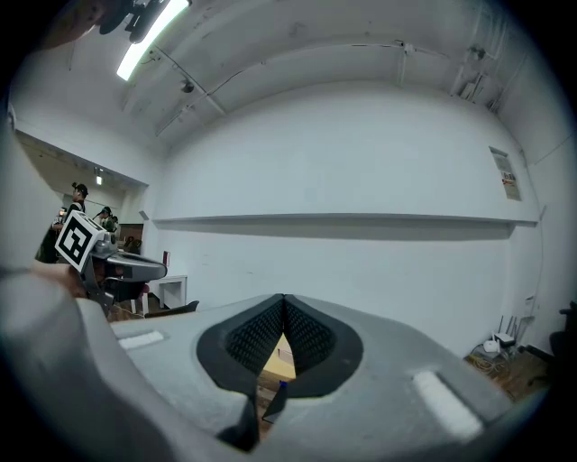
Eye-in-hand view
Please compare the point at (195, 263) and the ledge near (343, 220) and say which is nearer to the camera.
the ledge near (343, 220)

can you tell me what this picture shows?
it's a fisheye view of a white-walled room with a grey gripper in the foreground, a device with a black and white square marker on the left, and some people in the background.

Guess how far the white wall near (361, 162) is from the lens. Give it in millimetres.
874 millimeters

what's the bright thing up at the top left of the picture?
it's a long ceiling light that's switched on.

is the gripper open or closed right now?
mostly closed, with the tips touching

